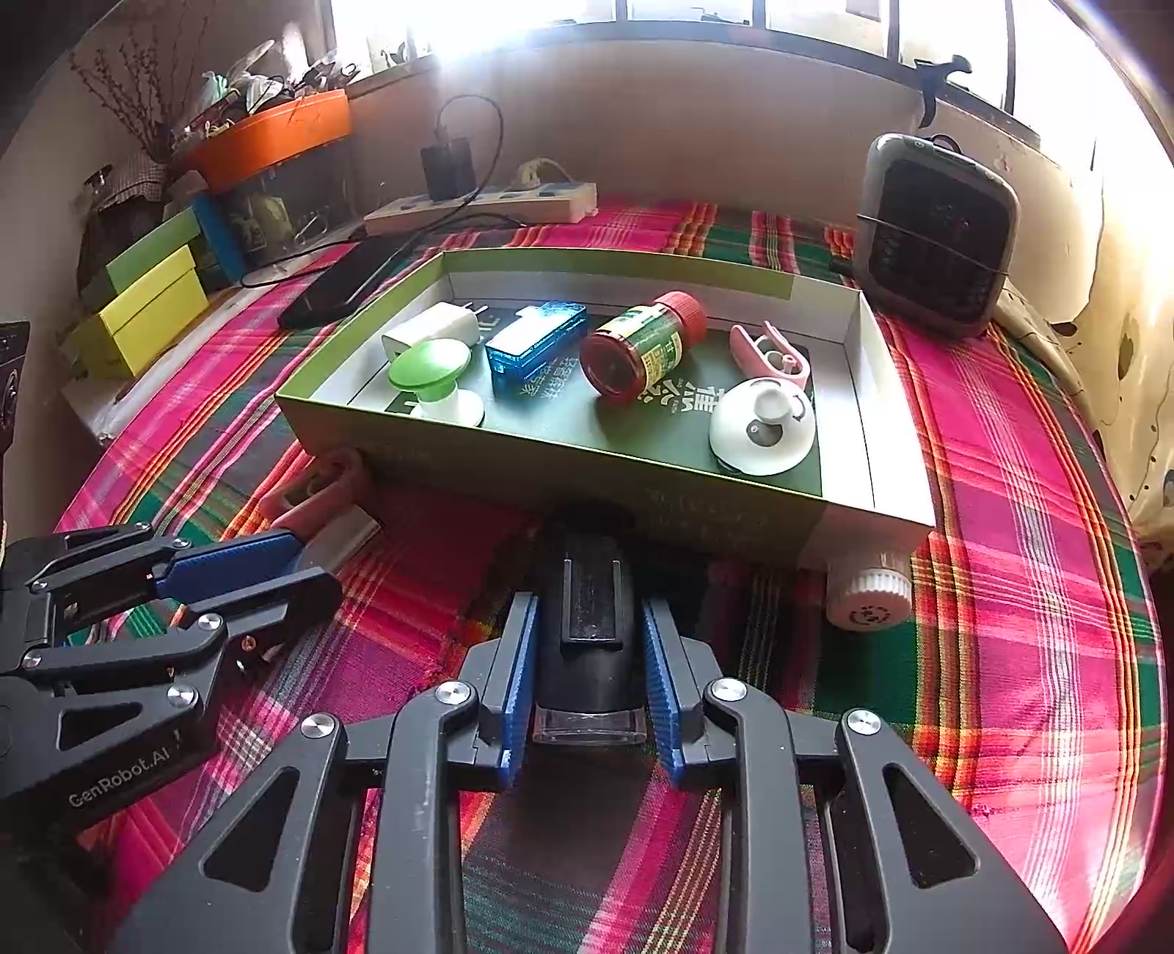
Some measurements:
1. What horizontal direction, left or right, takes the blue case at 536,346 to the white ribbed cap at 870,599 in this picture?
(A) left (B) right
B
2. From what you can see on screen, is the power strip up or down from the white suction hook?
(A) up (B) down
A
3. Judging by depth from the camera, is the white charger closer or farther than the white ribbed cap at 870,599?
(A) farther (B) closer
A
4. To place the white suction hook at the horizontal centre of the image, should we move it left or right?
(A) left (B) right
A
